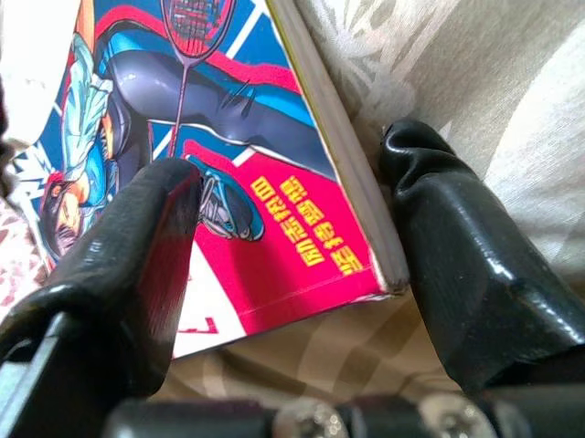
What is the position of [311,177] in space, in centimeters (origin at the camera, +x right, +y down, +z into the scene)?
(0.5, -0.9, 8.9)

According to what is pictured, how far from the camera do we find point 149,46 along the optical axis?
12.2cm

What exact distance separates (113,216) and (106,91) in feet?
0.332

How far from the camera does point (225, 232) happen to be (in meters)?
0.110

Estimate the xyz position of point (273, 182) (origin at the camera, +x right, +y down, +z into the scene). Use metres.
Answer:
(-0.005, -0.009, 0.097)

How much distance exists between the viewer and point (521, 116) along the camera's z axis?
80 millimetres

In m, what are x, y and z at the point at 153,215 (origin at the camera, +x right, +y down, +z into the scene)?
(-0.024, 0.000, 0.062)

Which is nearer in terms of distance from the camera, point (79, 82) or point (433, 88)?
point (433, 88)

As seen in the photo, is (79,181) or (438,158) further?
(79,181)

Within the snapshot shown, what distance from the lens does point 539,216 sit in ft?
0.268

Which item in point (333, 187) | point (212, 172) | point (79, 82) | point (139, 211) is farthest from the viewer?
point (79, 82)

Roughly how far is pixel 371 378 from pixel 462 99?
0.312 feet

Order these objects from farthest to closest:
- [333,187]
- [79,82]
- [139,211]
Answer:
1. [79,82]
2. [333,187]
3. [139,211]

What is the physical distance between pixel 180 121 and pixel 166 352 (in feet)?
0.249

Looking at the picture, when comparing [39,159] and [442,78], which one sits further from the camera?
[39,159]

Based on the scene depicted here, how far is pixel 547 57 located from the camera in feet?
0.244

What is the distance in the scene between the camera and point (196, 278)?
12.0 centimetres

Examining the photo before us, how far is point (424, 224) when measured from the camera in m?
0.073

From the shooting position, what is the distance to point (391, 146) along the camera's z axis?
8.4 centimetres

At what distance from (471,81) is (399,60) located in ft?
0.059

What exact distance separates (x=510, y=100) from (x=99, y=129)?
14.2 centimetres

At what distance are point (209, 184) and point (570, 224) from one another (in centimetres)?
9.3

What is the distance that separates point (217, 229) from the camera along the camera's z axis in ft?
0.368
